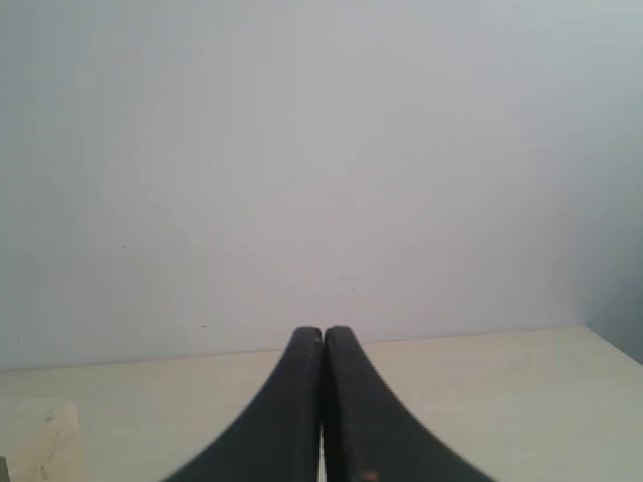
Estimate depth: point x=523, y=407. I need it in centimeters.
It's roughly 56.7 centimeters from the lens.
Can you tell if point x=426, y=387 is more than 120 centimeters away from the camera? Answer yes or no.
No
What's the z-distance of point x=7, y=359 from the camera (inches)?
Approximately 27.1 inches.
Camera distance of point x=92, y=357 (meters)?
Estimated at 0.699 meters.
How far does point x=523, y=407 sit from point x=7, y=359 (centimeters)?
Around 64.9 centimeters.
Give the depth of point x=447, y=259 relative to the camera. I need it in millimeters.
Looks like 690 millimeters.
